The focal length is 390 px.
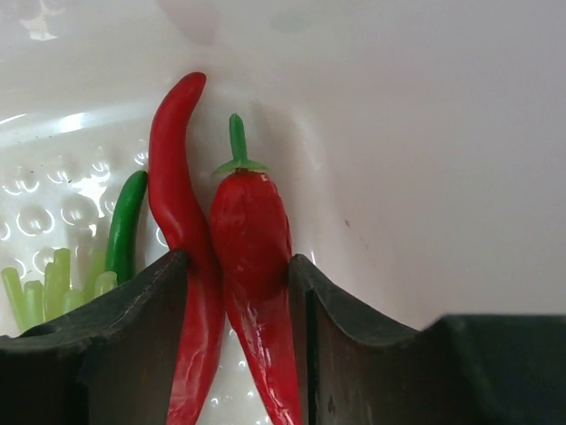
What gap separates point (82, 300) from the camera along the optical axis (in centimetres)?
16.3

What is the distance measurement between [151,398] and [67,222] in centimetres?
9.7

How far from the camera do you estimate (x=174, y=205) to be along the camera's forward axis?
0.14 m

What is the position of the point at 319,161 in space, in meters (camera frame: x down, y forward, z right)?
(-0.021, 0.165, 0.015)

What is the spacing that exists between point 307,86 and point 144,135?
68 mm

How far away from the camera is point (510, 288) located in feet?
0.64

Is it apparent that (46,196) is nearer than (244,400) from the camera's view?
Yes

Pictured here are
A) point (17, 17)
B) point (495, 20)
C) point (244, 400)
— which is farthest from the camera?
point (244, 400)

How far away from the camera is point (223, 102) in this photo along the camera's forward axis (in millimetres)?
153

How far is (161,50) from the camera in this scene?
145 millimetres

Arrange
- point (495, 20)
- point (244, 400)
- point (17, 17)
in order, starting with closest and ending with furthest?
1. point (17, 17)
2. point (495, 20)
3. point (244, 400)

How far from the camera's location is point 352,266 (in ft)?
0.59

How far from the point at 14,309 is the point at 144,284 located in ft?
0.34

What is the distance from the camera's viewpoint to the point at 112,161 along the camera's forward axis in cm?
15.3

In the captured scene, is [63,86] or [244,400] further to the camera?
[244,400]

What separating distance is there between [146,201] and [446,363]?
0.14m

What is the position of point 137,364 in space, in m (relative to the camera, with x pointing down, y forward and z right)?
(0.033, 0.081, -0.031)

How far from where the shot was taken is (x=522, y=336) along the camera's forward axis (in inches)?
1.38

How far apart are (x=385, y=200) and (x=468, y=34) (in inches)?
2.89

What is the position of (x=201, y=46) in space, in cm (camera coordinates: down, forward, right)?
(-6.4, 14.7, -3.1)

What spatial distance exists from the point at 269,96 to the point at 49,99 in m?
0.09

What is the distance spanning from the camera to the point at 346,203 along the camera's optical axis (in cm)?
17.1

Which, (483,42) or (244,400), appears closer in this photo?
(483,42)
